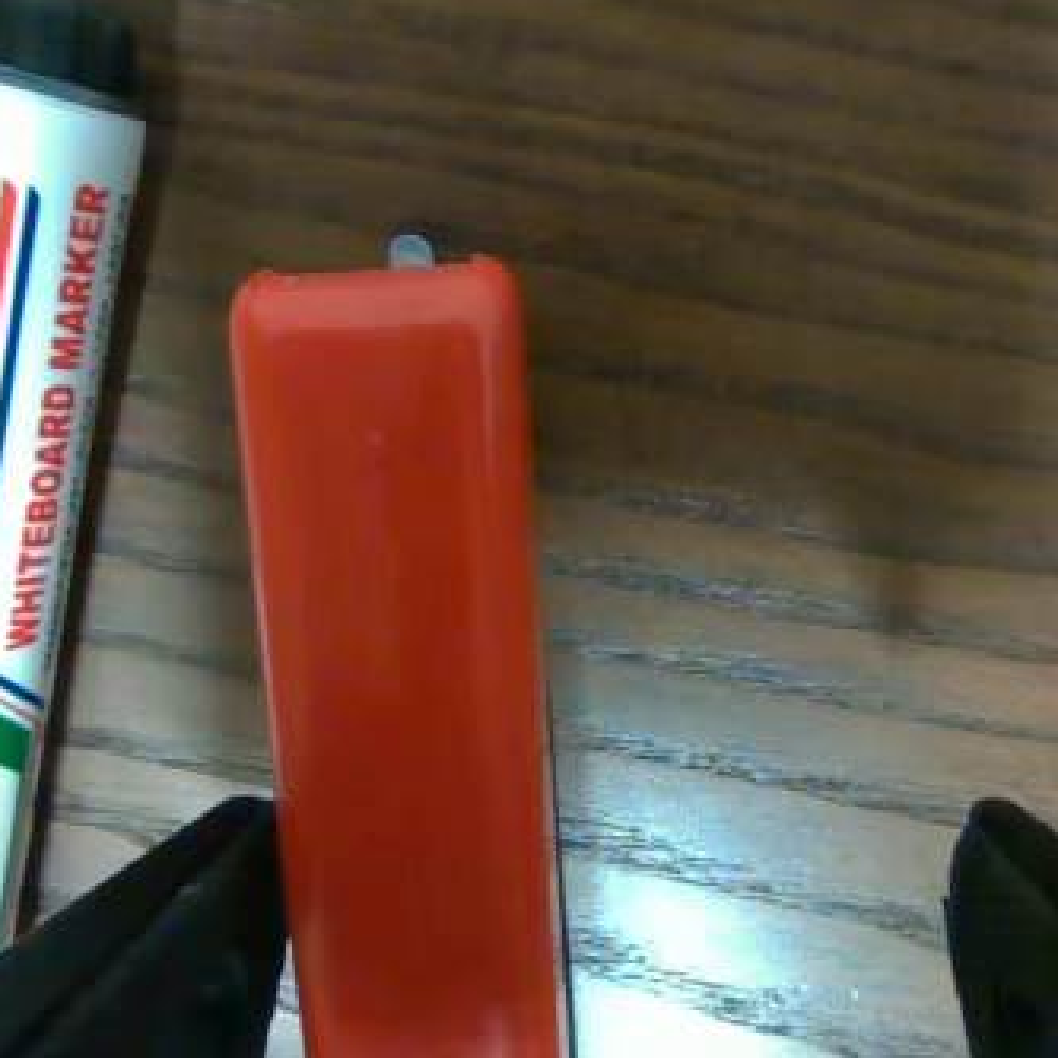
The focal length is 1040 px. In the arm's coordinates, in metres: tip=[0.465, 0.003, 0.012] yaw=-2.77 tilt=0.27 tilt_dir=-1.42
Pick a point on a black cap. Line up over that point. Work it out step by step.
Black cap: pixel (42, 30)
Where the gripper would land: (592, 753)
Error right in the image ≈ -0.047 m
Error up in the image ≈ 0.072 m
Image right, in the arm's axes = (cos(yaw), sin(yaw)) = (cos(-2.77), sin(-2.77)) = (-0.932, -0.363)
Image up, in the arm's axes = (-sin(yaw), cos(yaw)) = (0.363, -0.932)
Move = error right * image right + error up * image up = -0.047 * (-0.932, -0.363) + 0.072 * (0.363, -0.932) = (0.070, -0.050) m
Target = tip + move = (0.465, 0.003) + (0.070, -0.050) = (0.535, -0.047) m
Length of the move = sqrt(0.070^2 + (-0.050)^2) = 0.086 m
Lined up before moving (within 0.02 m)? 0.086 >= 0.02, so no
